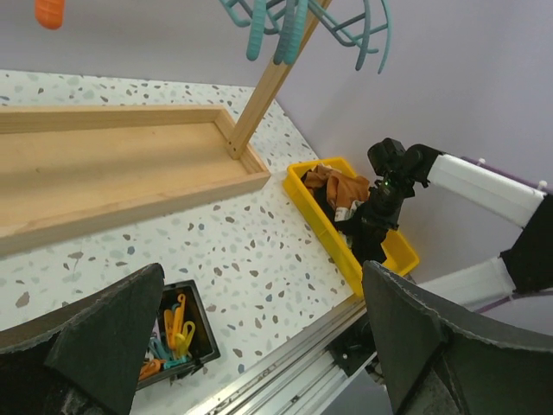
How far away does the yellow plastic tray near (399, 257) sit from the point where this was shot, in inches?
36.8
Estimate how far from the lens pixel (459, 395) is. Report lengths in inches.
2.8
Give me the range from the camera to pixel (152, 217). Report lengths in inches.
24.3
how much further back is pixel (329, 275) compared to pixel (426, 337)
Report lengths in inches.
27.3
Which is the far one, pixel (324, 79) or pixel (140, 176)?
pixel (324, 79)
depth of pixel (77, 175)
Report lengths in inches.
23.1
